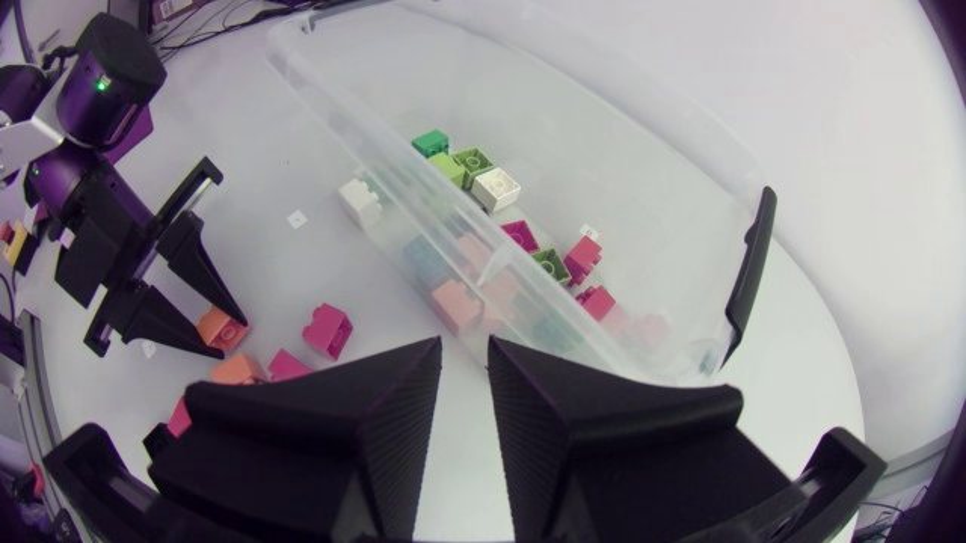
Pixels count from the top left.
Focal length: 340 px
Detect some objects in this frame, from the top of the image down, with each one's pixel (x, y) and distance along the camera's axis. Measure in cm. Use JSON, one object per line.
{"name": "green toy brick", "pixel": [430, 144], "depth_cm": 31.6}
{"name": "green toy brick", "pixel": [473, 160], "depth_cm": 32.5}
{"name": "green toy brick", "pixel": [446, 163], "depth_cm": 30.2}
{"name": "white toy brick", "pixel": [495, 190], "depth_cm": 30.8}
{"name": "white toy brick", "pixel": [356, 198], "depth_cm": 27.0}
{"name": "pink toy brick", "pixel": [519, 233], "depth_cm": 28.7}
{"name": "green toy brick", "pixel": [548, 258], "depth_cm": 27.8}
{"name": "pink toy brick", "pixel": [580, 261], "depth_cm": 26.9}
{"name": "pink toy brick", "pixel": [598, 302], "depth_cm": 24.8}
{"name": "pink toy brick", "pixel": [328, 332], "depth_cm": 21.3}
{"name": "pink toy brick", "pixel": [283, 365], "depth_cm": 19.6}

